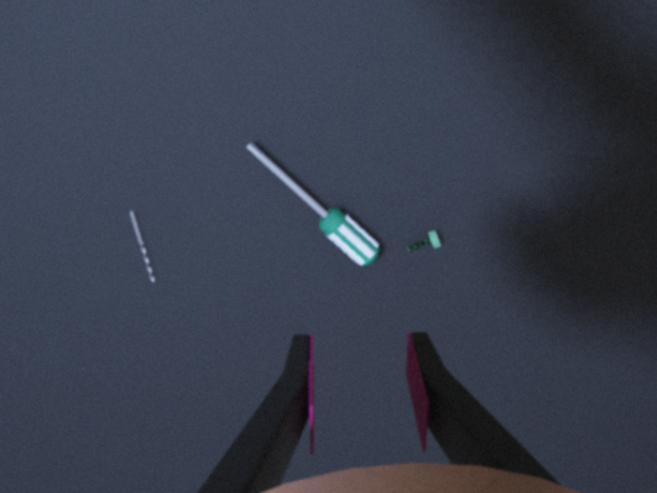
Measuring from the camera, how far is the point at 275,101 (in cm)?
45.1

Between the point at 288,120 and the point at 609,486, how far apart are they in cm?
41.7

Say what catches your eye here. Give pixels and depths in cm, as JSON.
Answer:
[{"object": "bolt", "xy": [426, 242], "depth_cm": 48.8}, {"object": "screwdriver", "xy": [331, 220], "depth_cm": 46.7}]

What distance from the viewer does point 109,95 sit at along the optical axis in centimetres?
44.8

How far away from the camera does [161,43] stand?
1.425 feet

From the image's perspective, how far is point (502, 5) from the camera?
0.428 metres

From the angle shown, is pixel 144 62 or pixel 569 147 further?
pixel 569 147

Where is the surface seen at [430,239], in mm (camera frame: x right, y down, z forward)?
(71, -5, 484)

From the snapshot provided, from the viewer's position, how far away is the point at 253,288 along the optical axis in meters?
0.510

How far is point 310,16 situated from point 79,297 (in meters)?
0.260

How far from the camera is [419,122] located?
459 mm

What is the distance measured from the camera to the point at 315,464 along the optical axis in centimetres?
58.1

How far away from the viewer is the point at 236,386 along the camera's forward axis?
546 mm

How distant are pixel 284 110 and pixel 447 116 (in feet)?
0.350

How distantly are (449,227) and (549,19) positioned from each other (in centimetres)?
15.0

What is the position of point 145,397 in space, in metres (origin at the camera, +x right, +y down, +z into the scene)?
(-0.143, 0.118, 0.549)
